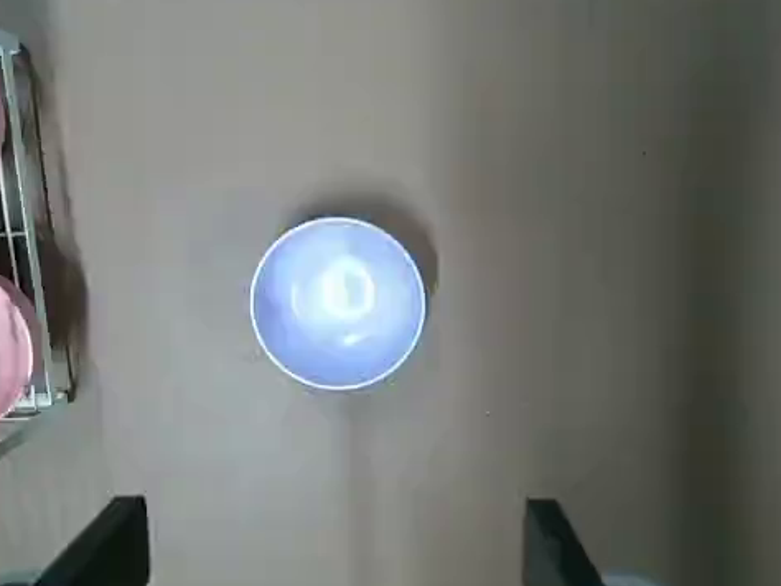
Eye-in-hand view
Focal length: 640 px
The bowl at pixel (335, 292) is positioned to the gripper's left.
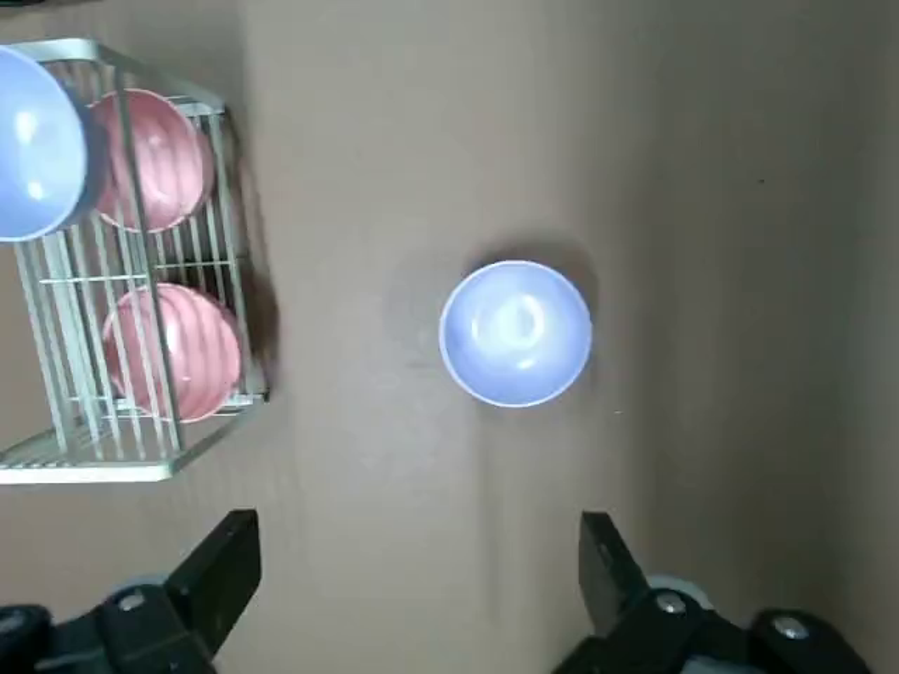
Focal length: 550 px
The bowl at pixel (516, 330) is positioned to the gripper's right.
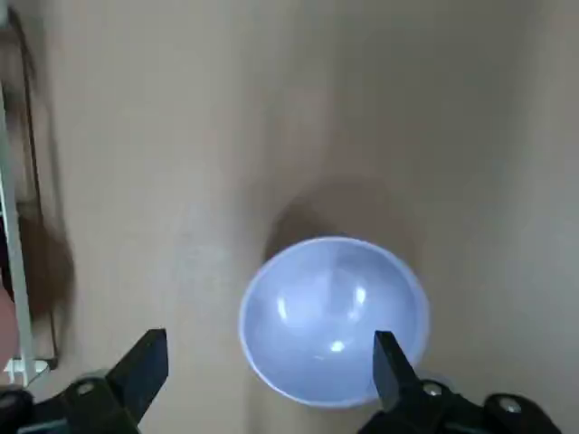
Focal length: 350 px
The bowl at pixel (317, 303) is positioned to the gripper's right.
